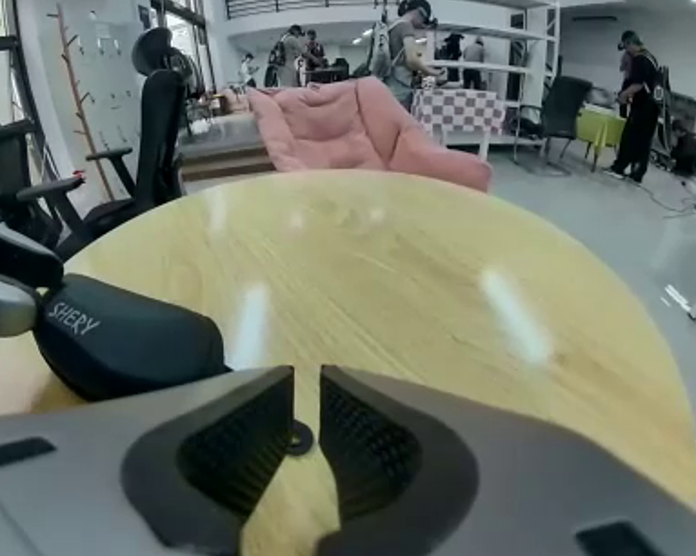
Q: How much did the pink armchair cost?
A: Can't tell from the photo
Q: What is the distance between the camera and the point at (x=213, y=26) in inches?
A: 139.9 in
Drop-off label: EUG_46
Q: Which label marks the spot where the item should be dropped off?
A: The item should go to the spot labelled EUG_46.
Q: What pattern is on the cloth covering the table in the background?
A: A checkered pattern
Q: What's the camera depth reading for the pink armchair @ (x=358, y=129) in inches?
A: 41.4 in
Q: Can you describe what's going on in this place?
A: A gripper is held over a round wooden table in a large, bright indoor space, with a soft pink armchair just beyond it. Office chairs stand to the left, and several people are standing around tables and shelves in the background.
Q: Distance of the point at (x=467, y=202) relative to the pink armchair @ (x=358, y=129) in inches?
A: 35.5 in
Q: Could you tell me how far apart the point at (x=235, y=126) and the point at (x=246, y=246) really are in inches?
A: 187.0 in
